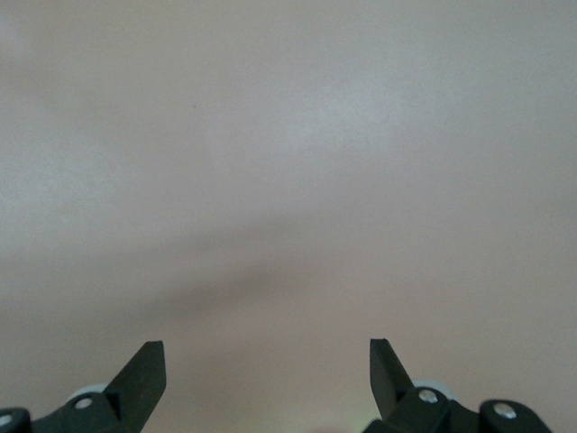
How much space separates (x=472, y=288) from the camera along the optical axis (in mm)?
633

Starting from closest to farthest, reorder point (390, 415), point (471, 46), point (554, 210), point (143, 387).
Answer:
point (390, 415) → point (143, 387) → point (471, 46) → point (554, 210)

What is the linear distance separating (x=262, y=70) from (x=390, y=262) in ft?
1.310

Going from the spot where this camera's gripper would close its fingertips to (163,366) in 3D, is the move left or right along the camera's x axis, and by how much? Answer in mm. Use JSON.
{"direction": "left", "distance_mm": 48}

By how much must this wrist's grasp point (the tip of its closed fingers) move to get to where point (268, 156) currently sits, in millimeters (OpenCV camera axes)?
(-28, -165, 436)

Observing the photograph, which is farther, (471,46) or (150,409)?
(471,46)

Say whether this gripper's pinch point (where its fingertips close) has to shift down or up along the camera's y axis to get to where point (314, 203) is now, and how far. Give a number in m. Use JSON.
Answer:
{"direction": "up", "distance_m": 0.085}

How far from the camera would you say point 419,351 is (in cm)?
65.4

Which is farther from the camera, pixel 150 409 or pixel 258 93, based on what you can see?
pixel 258 93

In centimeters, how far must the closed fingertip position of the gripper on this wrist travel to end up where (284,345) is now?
52.4

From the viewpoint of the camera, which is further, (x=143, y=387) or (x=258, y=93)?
(x=258, y=93)

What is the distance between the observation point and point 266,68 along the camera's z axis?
1.887 feet

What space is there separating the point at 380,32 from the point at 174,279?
55.2 cm

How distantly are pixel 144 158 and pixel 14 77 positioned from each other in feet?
0.820

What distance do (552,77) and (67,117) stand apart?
0.814m

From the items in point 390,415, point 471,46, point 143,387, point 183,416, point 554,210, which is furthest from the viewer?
point 183,416

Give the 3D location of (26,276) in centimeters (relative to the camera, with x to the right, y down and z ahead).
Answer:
(-48.9, 10.8, 63.9)

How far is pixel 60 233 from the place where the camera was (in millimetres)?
625

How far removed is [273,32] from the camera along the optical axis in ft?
1.853

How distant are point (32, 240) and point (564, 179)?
947mm

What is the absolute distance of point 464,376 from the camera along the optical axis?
2.169ft

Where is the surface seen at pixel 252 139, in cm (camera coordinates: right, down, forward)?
(-6.5, -13.4, 59.6)

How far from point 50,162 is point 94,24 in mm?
244

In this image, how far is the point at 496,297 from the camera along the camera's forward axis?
25.02 inches

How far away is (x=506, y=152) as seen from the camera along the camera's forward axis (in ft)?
1.937

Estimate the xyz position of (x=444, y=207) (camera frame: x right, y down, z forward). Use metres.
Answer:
(0.269, -0.018, 0.610)

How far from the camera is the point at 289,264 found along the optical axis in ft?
2.068
